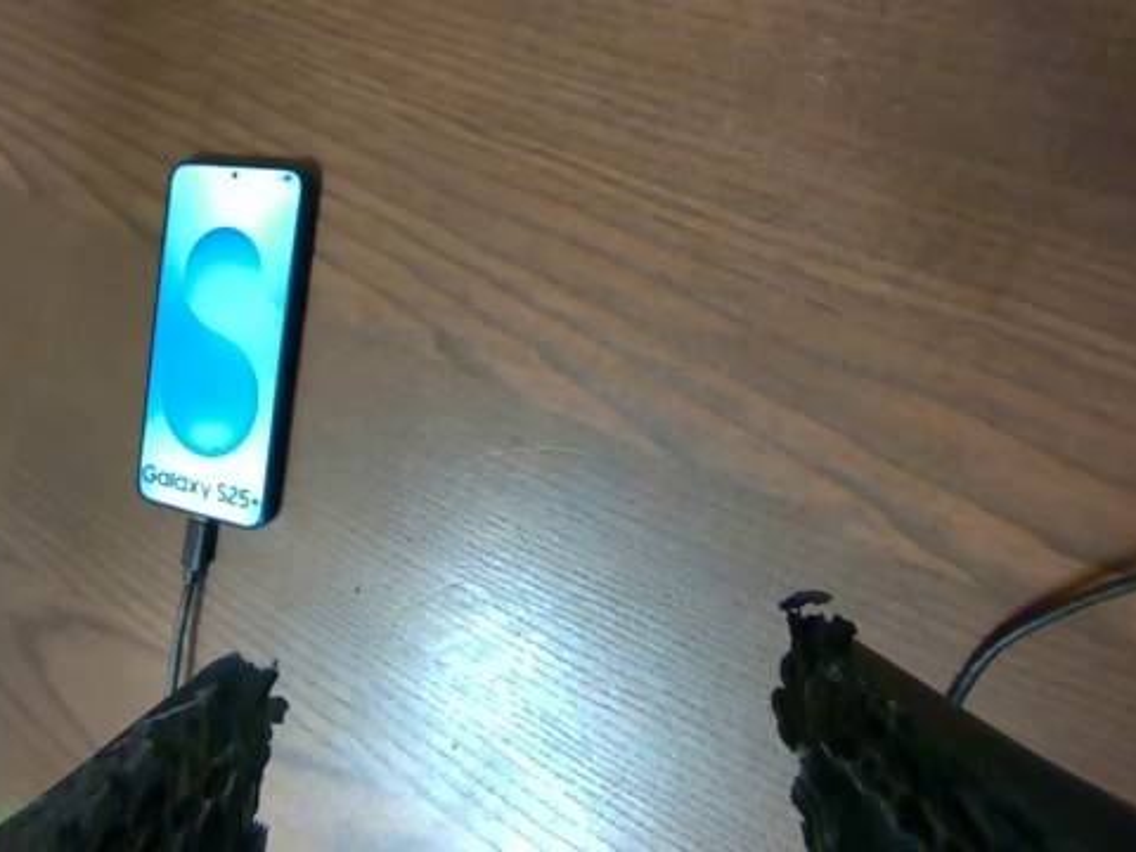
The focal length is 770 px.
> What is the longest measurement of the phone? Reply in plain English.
It measures roughly 15.7 centimeters.
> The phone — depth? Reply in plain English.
The depth is 33.0 centimeters.
